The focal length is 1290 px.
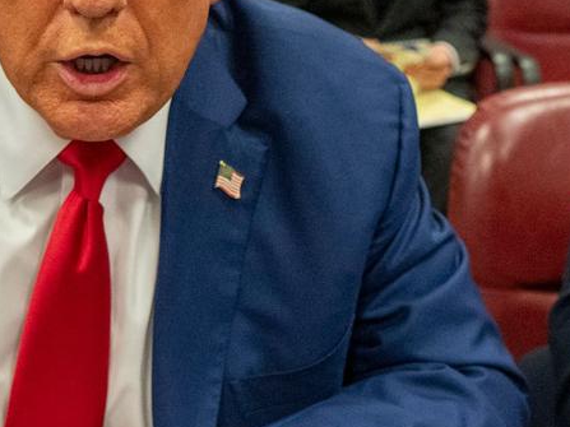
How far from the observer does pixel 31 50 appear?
3.60ft

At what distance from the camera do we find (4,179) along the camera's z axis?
4.06ft

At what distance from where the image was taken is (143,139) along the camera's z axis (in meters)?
1.24

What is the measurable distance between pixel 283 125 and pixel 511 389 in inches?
13.1

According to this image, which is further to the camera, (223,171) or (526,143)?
(526,143)

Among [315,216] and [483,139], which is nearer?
[315,216]

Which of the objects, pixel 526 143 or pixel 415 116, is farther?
pixel 526 143

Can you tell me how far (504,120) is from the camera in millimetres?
1703

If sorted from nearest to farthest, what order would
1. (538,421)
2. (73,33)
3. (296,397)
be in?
(73,33) < (296,397) < (538,421)

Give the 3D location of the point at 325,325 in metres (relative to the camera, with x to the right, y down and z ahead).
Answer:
(0.04, 0.11, 1.27)

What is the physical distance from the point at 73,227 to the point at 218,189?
148 millimetres

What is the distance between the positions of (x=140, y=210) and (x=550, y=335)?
1.58 ft

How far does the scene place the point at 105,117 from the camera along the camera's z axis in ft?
3.70

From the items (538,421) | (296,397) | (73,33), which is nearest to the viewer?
(73,33)

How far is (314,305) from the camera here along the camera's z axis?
1.26 m

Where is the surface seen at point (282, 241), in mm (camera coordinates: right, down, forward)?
(-3, 27, 1269)

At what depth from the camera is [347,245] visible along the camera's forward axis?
126cm

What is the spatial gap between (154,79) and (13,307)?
0.29 metres

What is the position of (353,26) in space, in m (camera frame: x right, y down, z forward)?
(0.19, -0.54, 3.75)

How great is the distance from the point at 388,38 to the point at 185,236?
259cm

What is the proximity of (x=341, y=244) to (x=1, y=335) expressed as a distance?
0.34 meters

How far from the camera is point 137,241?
1.27 meters

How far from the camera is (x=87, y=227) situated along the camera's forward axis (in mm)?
1201
